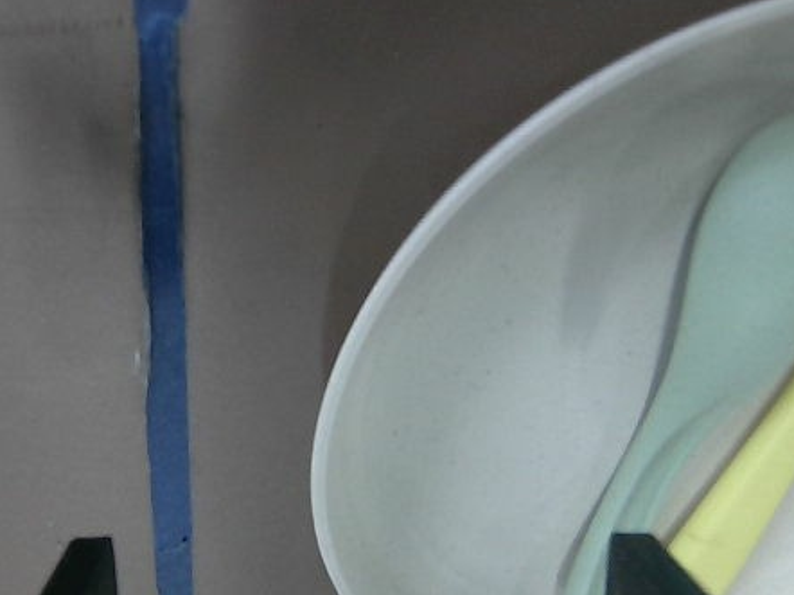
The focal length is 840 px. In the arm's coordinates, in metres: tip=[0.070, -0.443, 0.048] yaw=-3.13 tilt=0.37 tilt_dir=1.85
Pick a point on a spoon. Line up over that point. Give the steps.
Spoon: at (775, 245)
Going straight down, the gripper lands at: (340, 454)
Offset right in the picture ~ 0.095 m
Offset up in the picture ~ 0.038 m
Picture right, in the arm's axes = (cos(yaw), sin(yaw)) = (cos(-3.13), sin(-3.13)) = (-1.000, -0.012)
Picture up, in the arm's axes = (-sin(yaw), cos(yaw)) = (0.012, -1.000)
Move = offset right * picture right + offset up * picture up = 0.095 * (-1.000, -0.012) + 0.038 * (0.012, -1.000) = (-0.095, -0.039) m
Goal = tip + move = (0.070, -0.443) + (-0.095, -0.039) = (-0.025, -0.482) m
Length of the move = sqrt((-0.095)**2 + (-0.039)**2) = 0.103 m
Lined up before the move (within 0.02 m)? 0.103 >= 0.02, so no
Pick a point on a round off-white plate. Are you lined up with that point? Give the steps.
Round off-white plate: at (491, 381)
Going straight down, the gripper lands at: (340, 454)
Offset right in the picture ~ 0.040 m
Offset up in the picture ~ 0.000 m
Picture right, in the arm's axes = (cos(yaw), sin(yaw)) = (cos(-3.13), sin(-3.13)) = (-1.000, -0.012)
Picture up, in the arm's axes = (-sin(yaw), cos(yaw)) = (0.012, -1.000)
Move = offset right * picture right + offset up * picture up = 0.040 * (-1.000, -0.012) + 0.000 * (0.012, -1.000) = (-0.040, 0.000) m
Goal = tip + move = (0.070, -0.443) + (-0.040, 0.000) = (0.030, -0.443) m
Length of the move = sqrt((-0.040)**2 + 0.000**2) = 0.040 m
Lined up (within 0.02 m)? 0.040 >= 0.02, so no
